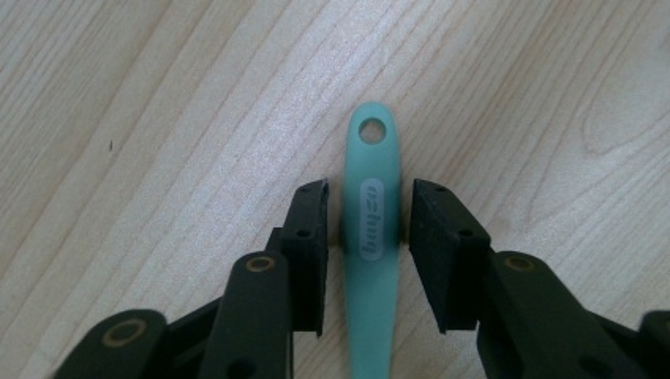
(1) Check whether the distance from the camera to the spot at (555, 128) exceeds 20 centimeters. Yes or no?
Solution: no
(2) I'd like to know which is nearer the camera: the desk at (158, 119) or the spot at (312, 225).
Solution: the spot at (312, 225)
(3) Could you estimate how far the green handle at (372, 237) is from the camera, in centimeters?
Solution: approximately 9.7 centimeters
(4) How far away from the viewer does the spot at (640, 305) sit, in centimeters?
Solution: approximately 10.9 centimeters
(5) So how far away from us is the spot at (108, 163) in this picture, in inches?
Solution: approximately 4.3 inches
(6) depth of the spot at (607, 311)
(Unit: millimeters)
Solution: approximately 110 millimeters
